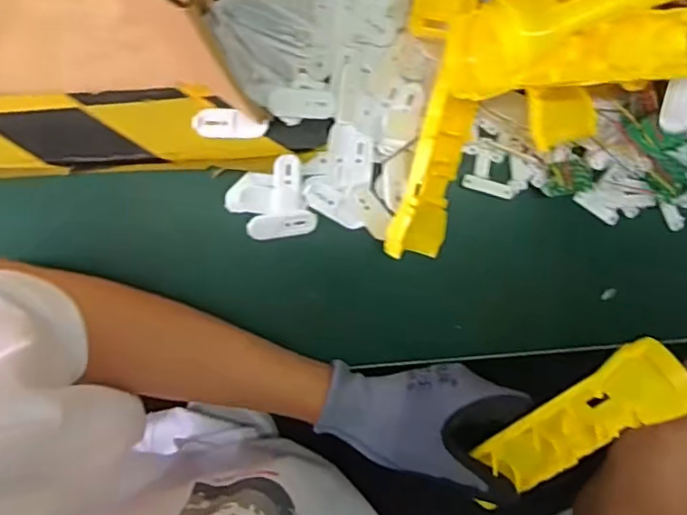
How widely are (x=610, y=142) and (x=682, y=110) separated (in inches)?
1.98

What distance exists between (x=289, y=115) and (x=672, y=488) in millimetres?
346

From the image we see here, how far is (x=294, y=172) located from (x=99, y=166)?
138 mm

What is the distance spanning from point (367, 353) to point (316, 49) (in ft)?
1.215

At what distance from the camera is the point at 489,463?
1.290 feet

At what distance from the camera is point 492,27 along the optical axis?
13.97 inches

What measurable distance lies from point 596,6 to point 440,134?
0.386 ft

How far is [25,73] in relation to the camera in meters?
0.414

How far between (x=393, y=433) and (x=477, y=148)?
0.217 m

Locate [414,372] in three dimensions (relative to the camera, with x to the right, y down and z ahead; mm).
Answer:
(51, 82, 426)

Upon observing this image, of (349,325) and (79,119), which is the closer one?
(79,119)

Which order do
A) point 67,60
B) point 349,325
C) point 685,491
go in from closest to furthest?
point 685,491 < point 67,60 < point 349,325

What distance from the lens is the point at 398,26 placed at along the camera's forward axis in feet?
1.373

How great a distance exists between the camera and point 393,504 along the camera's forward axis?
0.551 m

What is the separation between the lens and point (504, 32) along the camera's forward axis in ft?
1.144

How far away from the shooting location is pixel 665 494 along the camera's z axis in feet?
1.227

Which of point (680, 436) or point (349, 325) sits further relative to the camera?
point (349, 325)

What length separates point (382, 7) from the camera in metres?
0.411

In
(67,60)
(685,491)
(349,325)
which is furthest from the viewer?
(349,325)

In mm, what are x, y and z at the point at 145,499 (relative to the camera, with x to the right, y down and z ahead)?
(-106, 129, 319)

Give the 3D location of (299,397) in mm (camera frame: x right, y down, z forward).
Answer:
(-32, 101, 429)

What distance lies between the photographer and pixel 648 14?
0.366 metres
